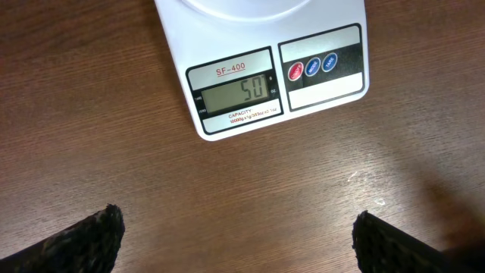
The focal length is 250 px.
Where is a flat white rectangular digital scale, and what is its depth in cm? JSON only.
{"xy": [226, 38], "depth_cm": 18.1}
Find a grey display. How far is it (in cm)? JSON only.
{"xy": [236, 92], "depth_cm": 19.6}
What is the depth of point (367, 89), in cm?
21.0
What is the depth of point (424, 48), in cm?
22.3
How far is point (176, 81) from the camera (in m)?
0.207
